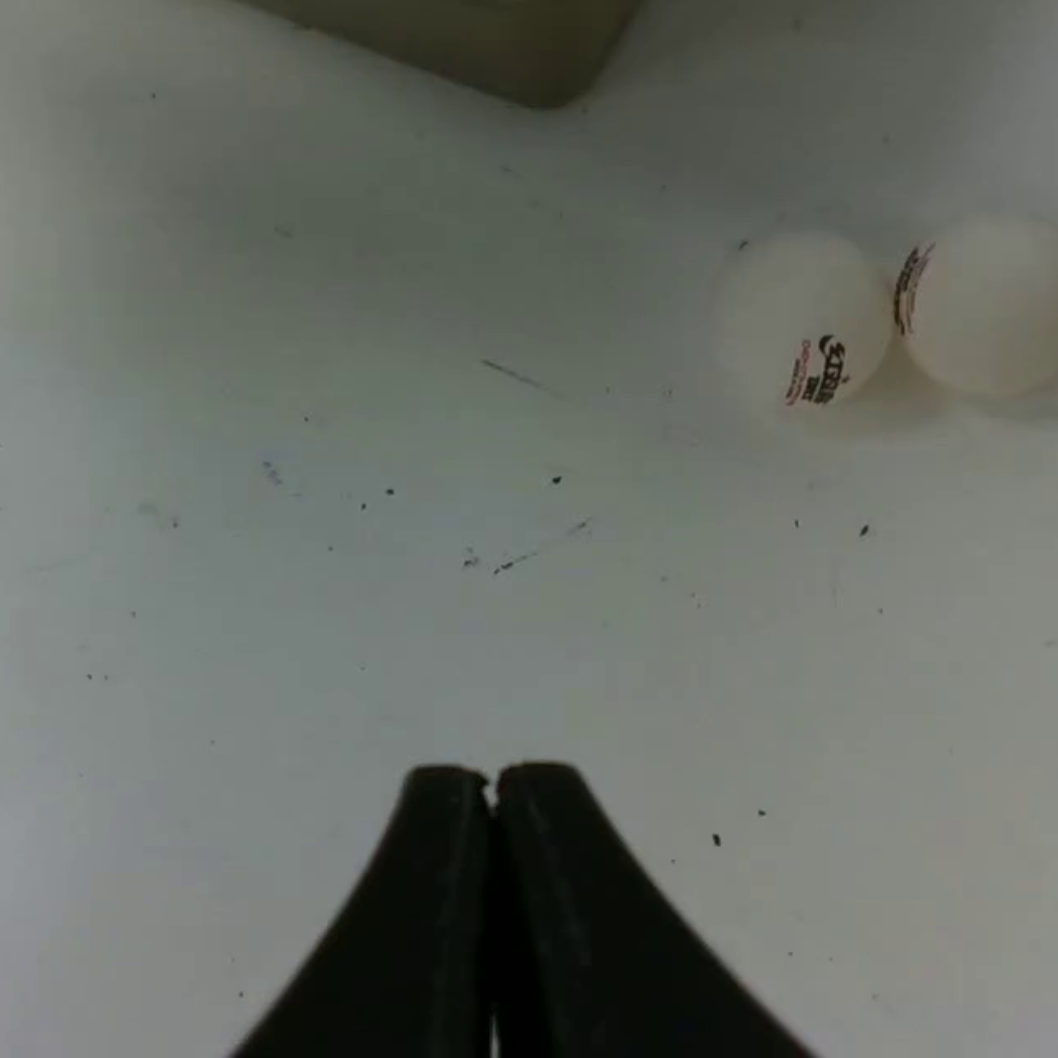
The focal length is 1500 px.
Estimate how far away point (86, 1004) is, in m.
0.326
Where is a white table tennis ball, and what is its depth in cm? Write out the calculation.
Pixel: (997, 283)
Endpoints: (990, 395), (998, 217)
Size in the image = √((998 - 990)² + (395 - 217)²) = 178 px
True size ≈ 3.8 cm
Depth = focal length × true size / size in the image = 1500 × 3.8 / 178 = 32.0 cm
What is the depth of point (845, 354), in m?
0.319
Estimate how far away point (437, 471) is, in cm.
35.8
